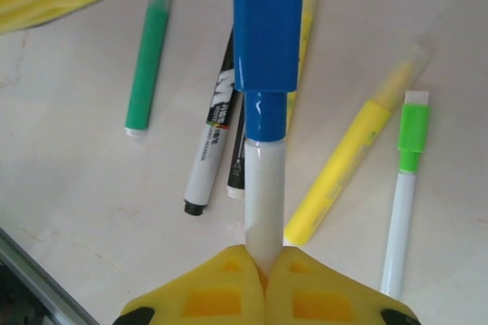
**Question:** Width of the green cap @ (415, 109) please.
(A) 26 mm
(B) 55 mm
(C) 13 mm
**Answer:** C

**Question:** I'd like the real length of the green cap @ (415, 109), please.
(A) 26 mm
(B) 16 mm
(C) 10 mm
(D) 41 mm
**Answer:** D

**Question:** Report the point-to-point distance between the green cap @ (415, 109) and the yellow highlighter @ (377, 109).
**Answer:** 19 mm

